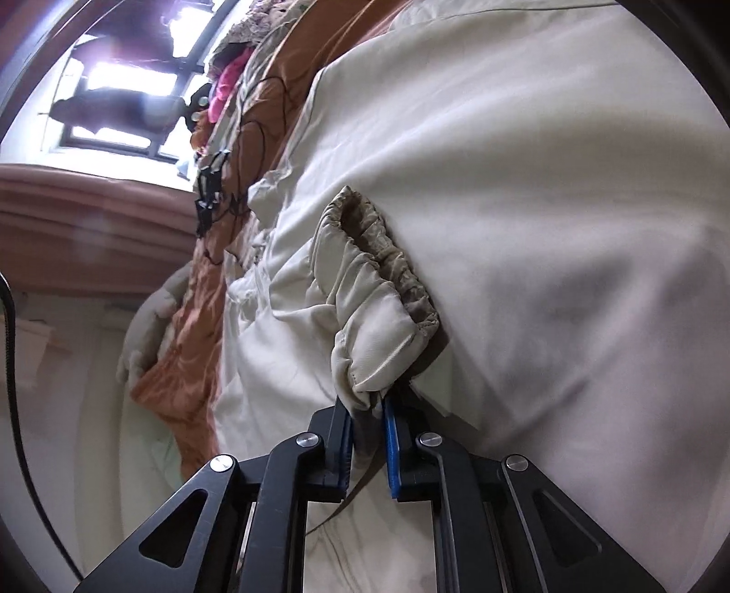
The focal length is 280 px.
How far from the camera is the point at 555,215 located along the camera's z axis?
0.240 ft

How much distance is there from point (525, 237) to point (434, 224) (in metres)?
0.045

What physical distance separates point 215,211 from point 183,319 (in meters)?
0.350

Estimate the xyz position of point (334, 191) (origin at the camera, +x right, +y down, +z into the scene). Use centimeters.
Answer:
(-2.4, -8.7, 18.5)

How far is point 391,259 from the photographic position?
127mm

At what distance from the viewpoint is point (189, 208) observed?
1154 millimetres

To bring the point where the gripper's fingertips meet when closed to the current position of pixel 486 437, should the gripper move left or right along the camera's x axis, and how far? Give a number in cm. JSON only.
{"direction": "right", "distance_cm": 3.9}

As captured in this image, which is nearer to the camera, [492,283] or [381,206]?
[492,283]

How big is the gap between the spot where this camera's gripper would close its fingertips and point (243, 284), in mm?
290

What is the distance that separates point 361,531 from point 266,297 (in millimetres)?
234

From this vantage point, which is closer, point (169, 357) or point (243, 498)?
point (243, 498)

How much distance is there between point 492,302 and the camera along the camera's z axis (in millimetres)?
89

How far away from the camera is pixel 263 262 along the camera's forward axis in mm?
313

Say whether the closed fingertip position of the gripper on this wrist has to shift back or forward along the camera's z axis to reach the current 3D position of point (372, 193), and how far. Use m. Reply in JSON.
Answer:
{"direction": "forward", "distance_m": 0.026}

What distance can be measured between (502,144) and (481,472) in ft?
0.375

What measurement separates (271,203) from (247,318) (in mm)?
148

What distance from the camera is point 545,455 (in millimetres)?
66

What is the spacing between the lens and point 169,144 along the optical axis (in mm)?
1499

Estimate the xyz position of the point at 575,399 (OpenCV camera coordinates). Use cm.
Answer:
(6.0, 2.5, 6.3)

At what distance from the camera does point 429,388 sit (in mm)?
107

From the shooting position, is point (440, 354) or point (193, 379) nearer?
point (440, 354)

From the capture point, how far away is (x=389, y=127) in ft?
0.499

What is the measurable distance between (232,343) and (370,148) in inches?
14.06

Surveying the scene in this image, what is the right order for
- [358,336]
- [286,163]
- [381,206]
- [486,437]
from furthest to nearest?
[286,163], [381,206], [358,336], [486,437]

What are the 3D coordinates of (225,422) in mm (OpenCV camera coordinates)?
(-241, 181, 407)

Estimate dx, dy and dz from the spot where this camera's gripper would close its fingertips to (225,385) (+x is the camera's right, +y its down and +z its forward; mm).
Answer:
(-241, 81, 288)

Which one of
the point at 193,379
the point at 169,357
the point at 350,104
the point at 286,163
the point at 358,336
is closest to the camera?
the point at 358,336
